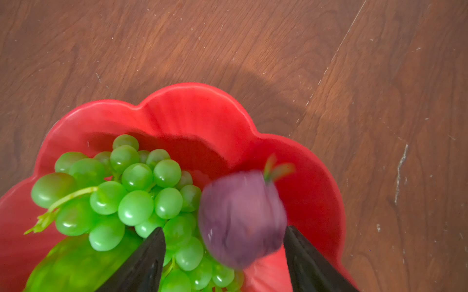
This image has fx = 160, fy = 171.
Input: how much left or right till im lined up with the grapes at <137, 192>
Use a full sentence.
Output: The left/right gap between the gripper fingers and the grapes at <137, 192> measures 5.4 cm to the left.
Input: How far vertically does the grapes at <137, 192> sit from the gripper's forward line, in the gripper's own frame? Use a full sentence.
Output: In the gripper's frame, the grapes at <137, 192> sits relative to its pointing line, up or down, at 1.5 cm up.
Input: How far ahead, along the approach direction, is the grapes at <137, 192> from the gripper fingers? Use a full sentence.
Output: In the pointing direction, the distance still to close between the jaws and the grapes at <137, 192> is 1.8 cm.
